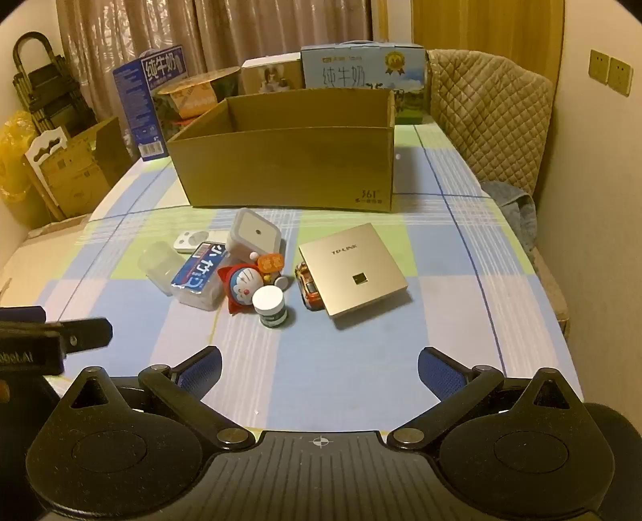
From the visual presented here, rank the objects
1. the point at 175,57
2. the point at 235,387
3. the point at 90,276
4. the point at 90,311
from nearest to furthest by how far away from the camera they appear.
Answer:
the point at 235,387
the point at 90,311
the point at 90,276
the point at 175,57

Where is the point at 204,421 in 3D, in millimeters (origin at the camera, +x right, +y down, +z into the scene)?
(-28, 34, 62)

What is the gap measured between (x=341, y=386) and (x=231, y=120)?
1.811ft

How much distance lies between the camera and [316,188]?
15.98 inches

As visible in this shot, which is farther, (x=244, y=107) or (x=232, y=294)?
(x=244, y=107)

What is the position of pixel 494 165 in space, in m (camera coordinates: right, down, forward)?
(0.517, -0.335, 0.744)

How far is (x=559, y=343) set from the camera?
244 mm

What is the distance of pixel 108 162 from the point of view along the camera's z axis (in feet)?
3.348

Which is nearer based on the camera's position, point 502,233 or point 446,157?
point 502,233

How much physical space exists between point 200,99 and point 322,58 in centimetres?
27.8

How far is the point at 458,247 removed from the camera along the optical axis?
0.357 meters

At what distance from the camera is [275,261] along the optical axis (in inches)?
12.60

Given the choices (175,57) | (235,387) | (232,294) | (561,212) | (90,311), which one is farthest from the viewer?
(561,212)

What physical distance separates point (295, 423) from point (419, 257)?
23.6cm

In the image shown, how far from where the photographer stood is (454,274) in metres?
0.327

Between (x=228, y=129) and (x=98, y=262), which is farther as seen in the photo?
(x=228, y=129)

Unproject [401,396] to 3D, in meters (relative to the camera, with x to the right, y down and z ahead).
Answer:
(0.070, 0.104, 0.241)

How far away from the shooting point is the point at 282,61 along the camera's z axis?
515mm

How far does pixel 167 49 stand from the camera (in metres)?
0.529

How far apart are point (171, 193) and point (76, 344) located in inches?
18.62

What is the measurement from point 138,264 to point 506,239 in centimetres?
53.6

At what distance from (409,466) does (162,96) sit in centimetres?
74.6

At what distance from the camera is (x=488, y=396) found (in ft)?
0.232
